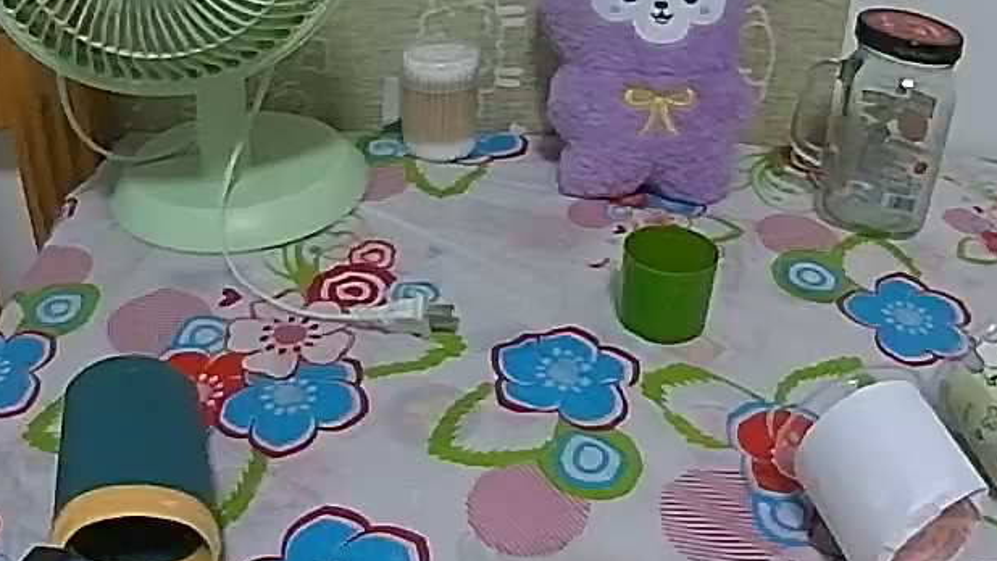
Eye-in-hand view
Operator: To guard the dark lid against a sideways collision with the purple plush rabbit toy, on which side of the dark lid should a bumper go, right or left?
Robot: left
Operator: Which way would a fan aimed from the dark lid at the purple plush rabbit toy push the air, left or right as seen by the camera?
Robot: left
